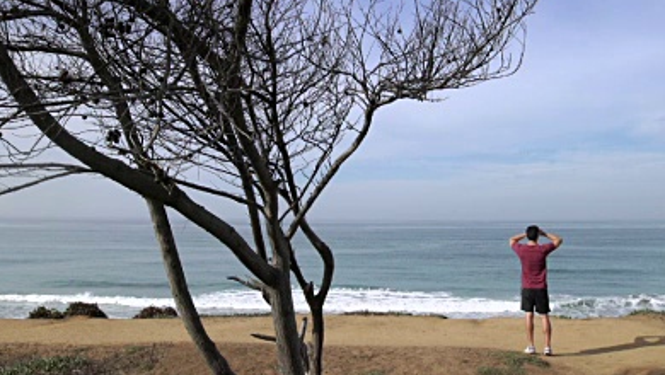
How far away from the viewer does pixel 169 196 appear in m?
3.59

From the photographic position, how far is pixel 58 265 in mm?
40553

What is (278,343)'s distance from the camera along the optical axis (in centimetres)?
494

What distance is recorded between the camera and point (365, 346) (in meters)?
9.36

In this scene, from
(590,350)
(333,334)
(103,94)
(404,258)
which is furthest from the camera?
(404,258)

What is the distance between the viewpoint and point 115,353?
9118 mm

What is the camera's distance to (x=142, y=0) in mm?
3499

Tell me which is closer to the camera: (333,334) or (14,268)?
(333,334)

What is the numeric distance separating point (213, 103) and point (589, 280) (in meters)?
31.9

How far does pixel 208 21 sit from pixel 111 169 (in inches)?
41.5

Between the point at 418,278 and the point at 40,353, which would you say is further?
the point at 418,278

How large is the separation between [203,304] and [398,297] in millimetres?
8325

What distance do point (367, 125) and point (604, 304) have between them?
2009cm

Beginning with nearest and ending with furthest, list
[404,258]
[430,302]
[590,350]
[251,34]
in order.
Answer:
[251,34] < [590,350] < [430,302] < [404,258]

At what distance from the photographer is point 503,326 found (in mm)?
12547

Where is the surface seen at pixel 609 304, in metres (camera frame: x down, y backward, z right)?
(4.29, -21.92, 10.22)

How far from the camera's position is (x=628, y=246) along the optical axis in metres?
57.5

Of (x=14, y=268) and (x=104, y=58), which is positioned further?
(x=14, y=268)

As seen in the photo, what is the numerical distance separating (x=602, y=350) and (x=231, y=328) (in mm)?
7314

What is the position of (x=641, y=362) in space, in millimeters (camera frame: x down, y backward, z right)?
(2491, -8532, 4427)

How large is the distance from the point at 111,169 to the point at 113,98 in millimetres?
608

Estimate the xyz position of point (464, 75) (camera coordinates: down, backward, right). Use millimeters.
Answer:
(-914, -4819, 1083)

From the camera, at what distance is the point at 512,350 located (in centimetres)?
977
